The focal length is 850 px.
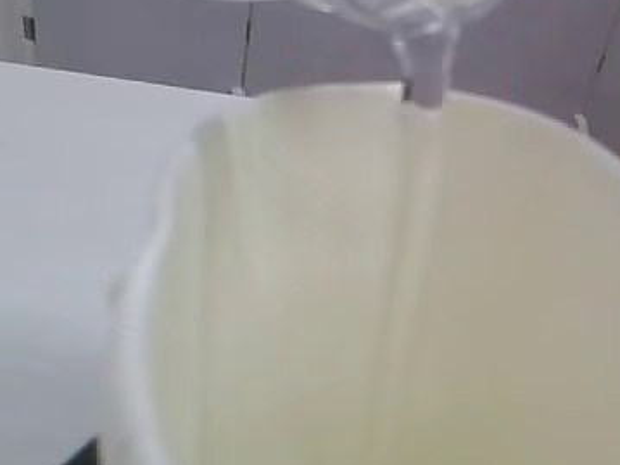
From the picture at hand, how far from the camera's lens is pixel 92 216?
0.377m

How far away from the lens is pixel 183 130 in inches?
17.81

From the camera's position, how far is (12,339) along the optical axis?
0.309 meters

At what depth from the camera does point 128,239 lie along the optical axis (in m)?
0.367

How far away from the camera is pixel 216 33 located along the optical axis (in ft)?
5.204

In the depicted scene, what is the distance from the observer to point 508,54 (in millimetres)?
1701

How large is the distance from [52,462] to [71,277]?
9.2cm

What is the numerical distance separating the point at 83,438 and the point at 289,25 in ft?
4.572

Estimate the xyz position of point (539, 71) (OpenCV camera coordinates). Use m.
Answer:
(0.477, -0.334, 1.736)

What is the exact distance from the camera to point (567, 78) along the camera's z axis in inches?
68.97

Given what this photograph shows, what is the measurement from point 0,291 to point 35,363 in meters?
0.043

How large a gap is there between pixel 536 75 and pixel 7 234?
1537 millimetres

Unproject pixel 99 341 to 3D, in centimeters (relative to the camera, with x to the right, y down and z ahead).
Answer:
(-7.6, 3.9, 31.4)

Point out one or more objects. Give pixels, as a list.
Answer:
- cup (463, 396)

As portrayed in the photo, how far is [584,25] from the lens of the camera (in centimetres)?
167.9
